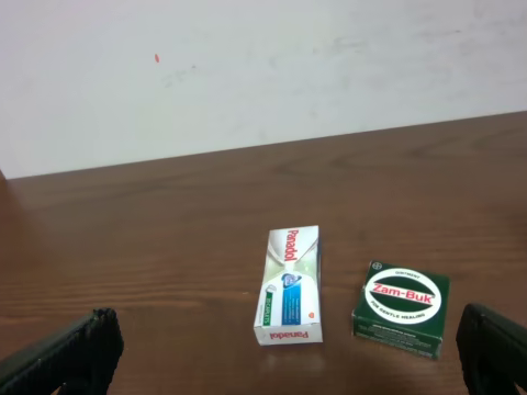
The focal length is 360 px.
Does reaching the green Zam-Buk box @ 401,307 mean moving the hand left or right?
right

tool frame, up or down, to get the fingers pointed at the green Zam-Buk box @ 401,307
down

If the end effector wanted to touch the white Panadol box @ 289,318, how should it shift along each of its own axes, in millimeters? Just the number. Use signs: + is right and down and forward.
[8, 127, 130]

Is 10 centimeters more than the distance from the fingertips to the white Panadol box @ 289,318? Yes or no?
no

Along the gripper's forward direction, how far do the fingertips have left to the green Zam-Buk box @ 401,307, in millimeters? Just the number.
129

